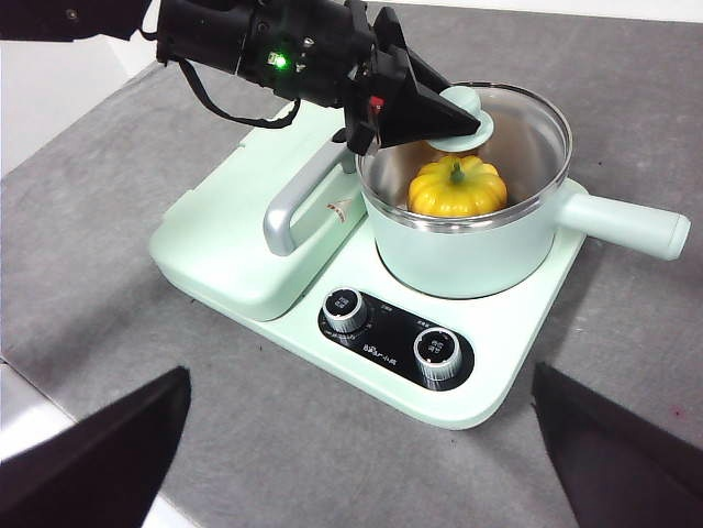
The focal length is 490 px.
<question>How far into the scene is the pumpkin at pixel (x=457, y=184), counting from the camera, in mm?</question>
<answer>Close to 403 mm.</answer>
<question>How far into the scene is the grey worktop at pixel (x=658, y=363), counting from the camera, in mm?</question>
<answer>Close to 385 mm.</answer>
<question>How far into the scene is the surface at (x=513, y=468), counting from the camera, in mm?</question>
<answer>Close to 361 mm.</answer>
<question>How far into the scene is the surface at (x=546, y=199), counting from the camera, in mm?</question>
<answer>Close to 337 mm.</answer>
